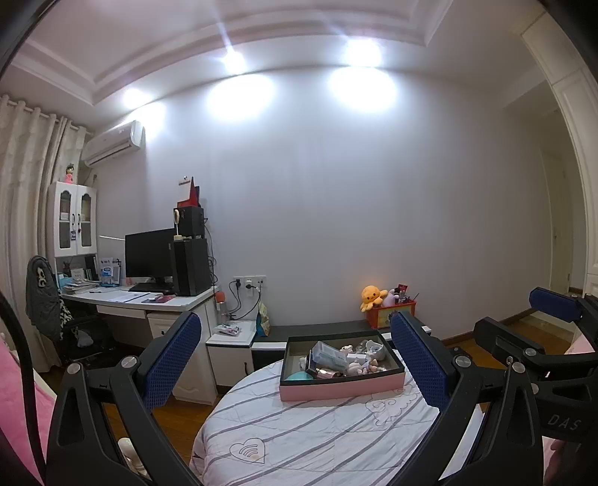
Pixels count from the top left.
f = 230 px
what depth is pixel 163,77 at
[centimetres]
137 cm.
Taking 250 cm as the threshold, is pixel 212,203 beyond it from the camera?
No.
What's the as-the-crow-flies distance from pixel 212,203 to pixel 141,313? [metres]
0.93 m.
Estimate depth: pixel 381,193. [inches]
62 in.
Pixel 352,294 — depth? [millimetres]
1594 mm.
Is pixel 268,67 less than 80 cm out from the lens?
No.
